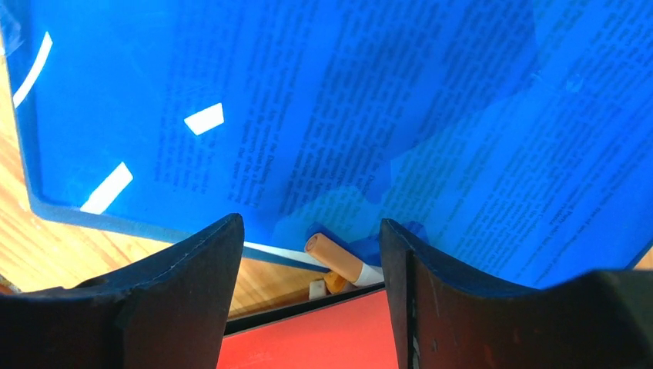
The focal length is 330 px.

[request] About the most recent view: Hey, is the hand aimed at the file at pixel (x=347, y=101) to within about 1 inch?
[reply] No.
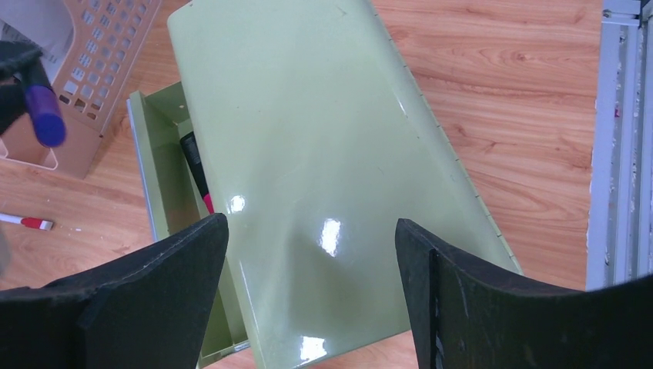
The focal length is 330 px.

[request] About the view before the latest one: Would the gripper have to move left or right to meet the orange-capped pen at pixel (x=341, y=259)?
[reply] Right.
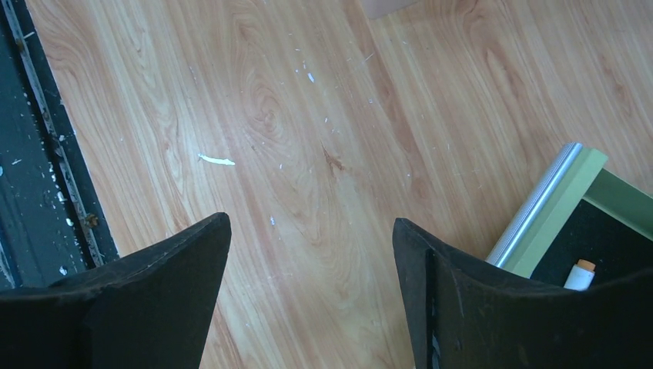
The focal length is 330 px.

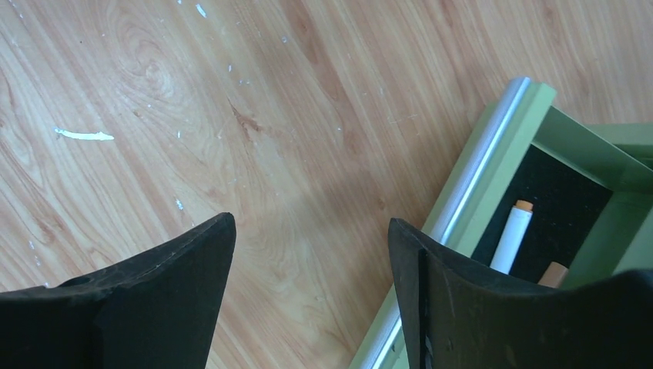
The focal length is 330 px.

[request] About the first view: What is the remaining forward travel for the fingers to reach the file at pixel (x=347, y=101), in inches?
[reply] 1.4 inches.
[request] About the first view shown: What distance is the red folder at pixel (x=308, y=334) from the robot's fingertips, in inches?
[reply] 2.6 inches.
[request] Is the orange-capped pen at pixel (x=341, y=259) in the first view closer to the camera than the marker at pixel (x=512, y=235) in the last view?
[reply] Yes.
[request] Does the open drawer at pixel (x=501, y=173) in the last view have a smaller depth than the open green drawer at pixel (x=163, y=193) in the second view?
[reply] Yes.
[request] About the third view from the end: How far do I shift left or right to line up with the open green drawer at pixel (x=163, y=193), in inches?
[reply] Left: 5.0 inches.
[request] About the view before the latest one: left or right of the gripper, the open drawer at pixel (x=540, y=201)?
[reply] Right.
